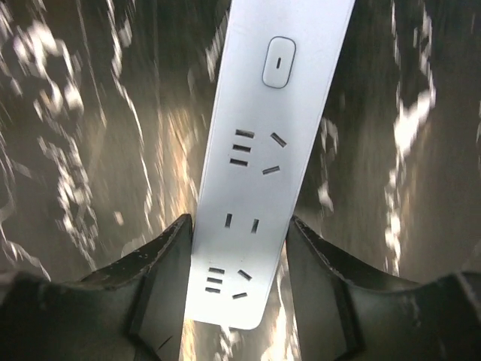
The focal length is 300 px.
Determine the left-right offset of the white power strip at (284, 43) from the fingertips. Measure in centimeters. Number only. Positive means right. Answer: +1.7
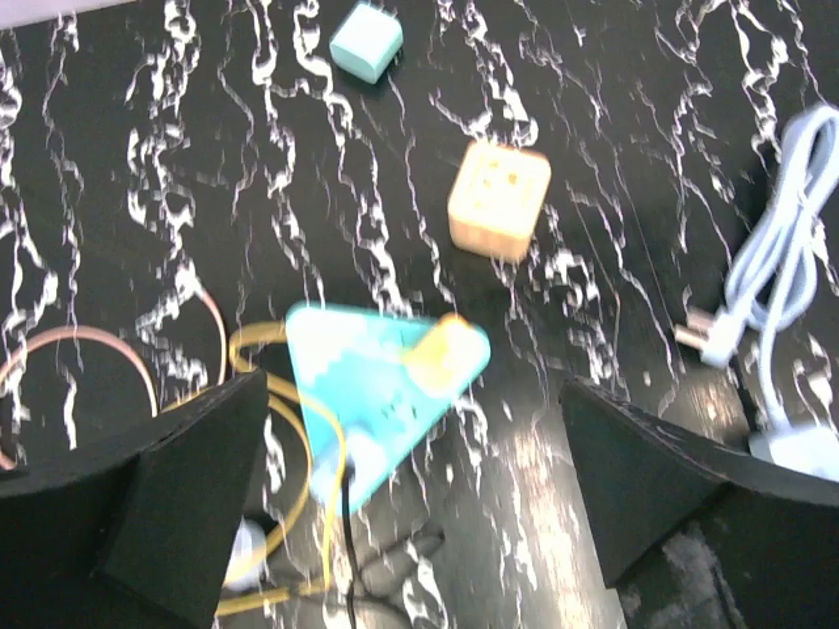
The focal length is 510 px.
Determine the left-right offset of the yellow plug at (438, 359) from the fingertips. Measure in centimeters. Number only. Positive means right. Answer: +1.1
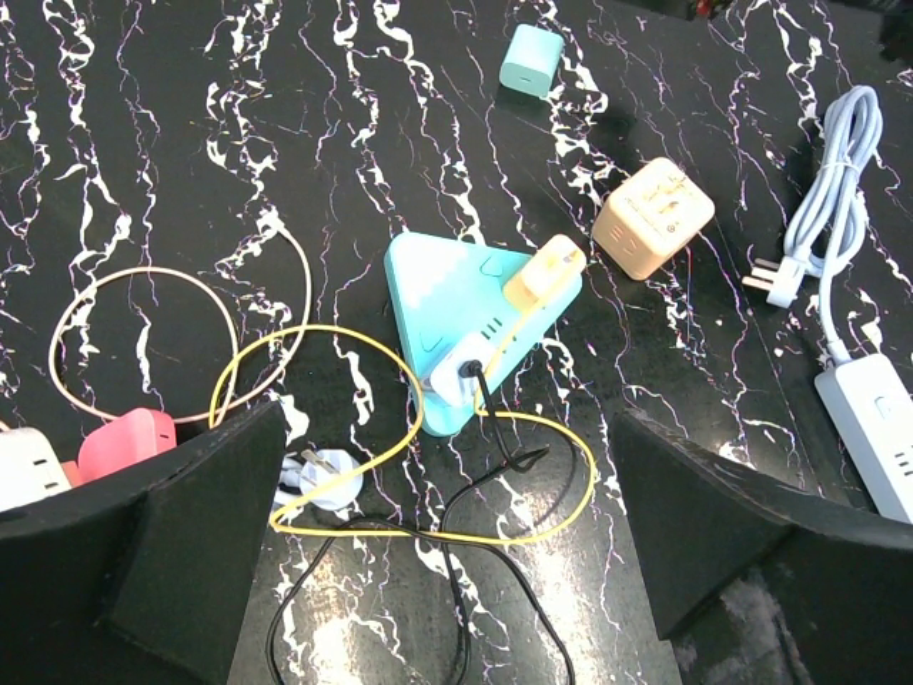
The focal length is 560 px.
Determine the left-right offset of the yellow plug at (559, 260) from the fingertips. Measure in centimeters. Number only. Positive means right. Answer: +6.2
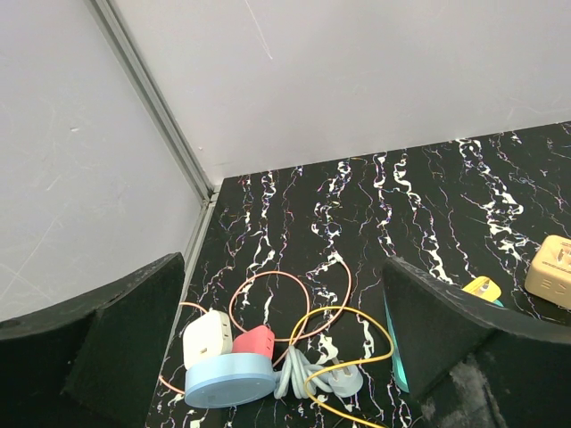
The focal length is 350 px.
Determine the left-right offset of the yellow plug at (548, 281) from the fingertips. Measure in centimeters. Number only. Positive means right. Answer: +29.9
